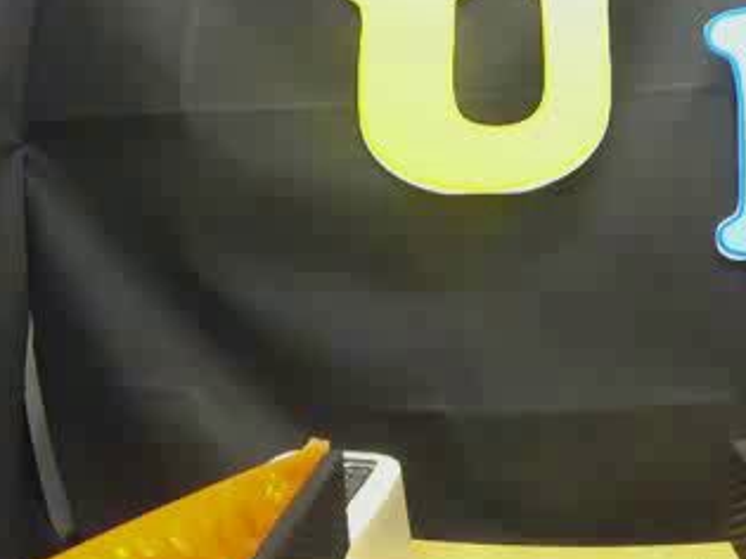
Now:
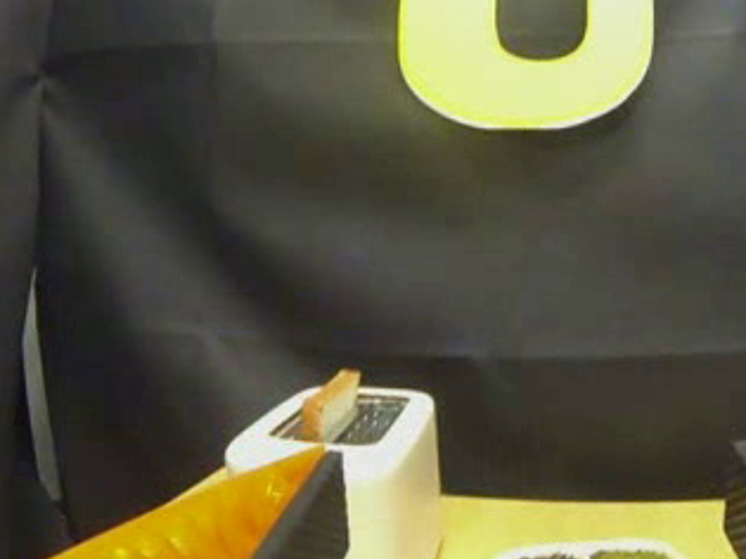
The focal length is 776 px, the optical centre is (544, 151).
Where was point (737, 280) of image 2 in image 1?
[703, 334]
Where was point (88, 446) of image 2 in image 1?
[93, 486]
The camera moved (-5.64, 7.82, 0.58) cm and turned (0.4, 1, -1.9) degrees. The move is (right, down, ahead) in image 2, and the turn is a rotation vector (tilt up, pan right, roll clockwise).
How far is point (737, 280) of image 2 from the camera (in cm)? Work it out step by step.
In image 1: (703, 334)
Lens distortion: too large to triangulate
Estimated depth ~ 78.2 cm
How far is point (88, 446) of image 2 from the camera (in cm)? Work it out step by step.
In image 1: (93, 486)
Lens distortion: too large to triangulate
Estimated depth ~ 76.0 cm
